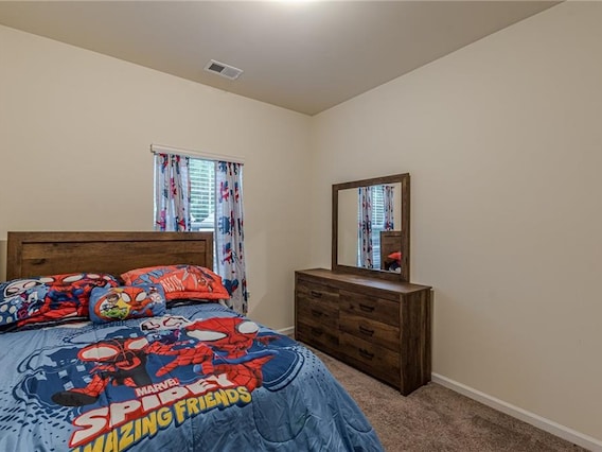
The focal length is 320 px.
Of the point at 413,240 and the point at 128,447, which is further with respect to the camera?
the point at 413,240

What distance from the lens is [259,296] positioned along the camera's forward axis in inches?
136

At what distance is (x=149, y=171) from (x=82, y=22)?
1.10 metres

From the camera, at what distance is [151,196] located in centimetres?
280

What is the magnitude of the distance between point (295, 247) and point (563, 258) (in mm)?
2479

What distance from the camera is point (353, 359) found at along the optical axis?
9.12 ft

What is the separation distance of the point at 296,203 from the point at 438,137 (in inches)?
68.3

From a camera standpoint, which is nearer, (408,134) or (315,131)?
(408,134)

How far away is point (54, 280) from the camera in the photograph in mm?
2074

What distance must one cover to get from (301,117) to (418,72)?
1499mm

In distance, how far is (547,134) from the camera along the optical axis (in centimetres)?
199

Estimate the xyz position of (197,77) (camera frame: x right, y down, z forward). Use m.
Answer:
(-0.95, -1.36, 2.94)

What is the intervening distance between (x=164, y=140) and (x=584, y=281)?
3.24m

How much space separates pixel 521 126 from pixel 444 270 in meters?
1.15

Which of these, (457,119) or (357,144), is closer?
(457,119)

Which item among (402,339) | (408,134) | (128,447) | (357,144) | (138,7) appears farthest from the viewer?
(357,144)

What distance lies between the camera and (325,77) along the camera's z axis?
291 centimetres

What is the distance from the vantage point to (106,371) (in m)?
1.27

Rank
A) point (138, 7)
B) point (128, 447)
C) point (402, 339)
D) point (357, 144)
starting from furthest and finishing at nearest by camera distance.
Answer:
point (357, 144), point (402, 339), point (138, 7), point (128, 447)

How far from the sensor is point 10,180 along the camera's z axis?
225cm

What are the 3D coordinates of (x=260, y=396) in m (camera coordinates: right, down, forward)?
(-0.15, 0.61, 1.14)

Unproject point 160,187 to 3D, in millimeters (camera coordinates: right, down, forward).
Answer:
(-1238, -341, 2818)

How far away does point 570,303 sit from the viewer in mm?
1892
